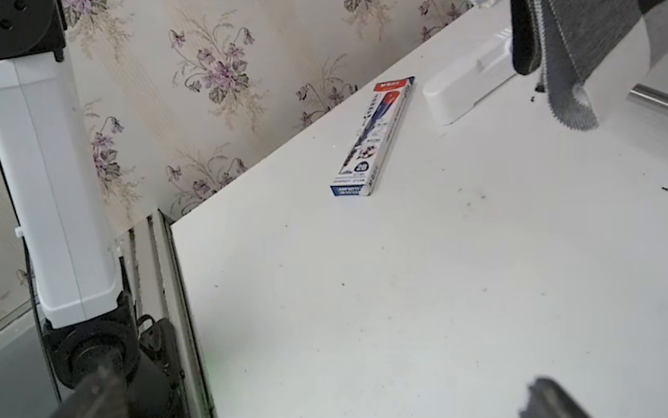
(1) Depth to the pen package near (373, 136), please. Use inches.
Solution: Around 25.5 inches.
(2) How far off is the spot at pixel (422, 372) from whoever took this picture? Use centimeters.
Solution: 44.5 centimeters or so.
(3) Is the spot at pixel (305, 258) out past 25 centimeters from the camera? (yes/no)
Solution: Yes.
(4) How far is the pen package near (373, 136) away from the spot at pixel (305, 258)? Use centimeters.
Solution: Best guess: 16.1 centimeters.
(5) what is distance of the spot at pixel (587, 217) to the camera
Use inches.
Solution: Roughly 18.4 inches.
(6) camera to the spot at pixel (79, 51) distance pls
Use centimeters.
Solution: 64.6 centimeters from the camera.
